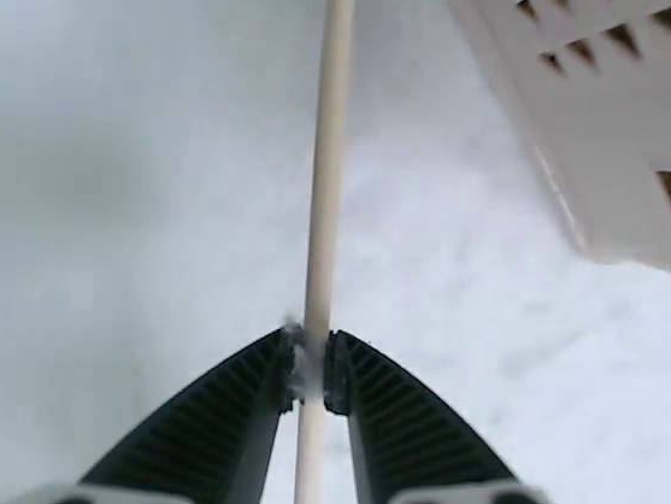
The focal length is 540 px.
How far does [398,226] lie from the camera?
7.85 inches

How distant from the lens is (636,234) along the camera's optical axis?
180 mm

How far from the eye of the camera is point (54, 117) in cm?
17.6

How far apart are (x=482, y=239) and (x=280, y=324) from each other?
0.270 ft

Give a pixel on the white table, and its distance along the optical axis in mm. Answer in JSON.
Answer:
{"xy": [96, 168], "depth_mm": 181}

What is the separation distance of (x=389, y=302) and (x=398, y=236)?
2.5 cm

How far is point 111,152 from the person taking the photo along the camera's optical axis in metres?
0.18

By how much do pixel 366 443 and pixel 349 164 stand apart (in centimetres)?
11.6

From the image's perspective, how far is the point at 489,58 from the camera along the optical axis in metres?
0.19

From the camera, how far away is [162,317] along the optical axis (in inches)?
7.58

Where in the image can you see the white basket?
[613,132]

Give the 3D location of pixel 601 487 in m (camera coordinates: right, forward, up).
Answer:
(0.114, 0.233, -0.101)

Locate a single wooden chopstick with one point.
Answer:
(333, 144)

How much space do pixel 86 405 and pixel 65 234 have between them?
0.06 meters

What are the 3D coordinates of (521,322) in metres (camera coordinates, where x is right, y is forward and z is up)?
(0.073, 0.214, -0.028)

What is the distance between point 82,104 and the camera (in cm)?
17.6

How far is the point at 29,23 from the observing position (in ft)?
0.56
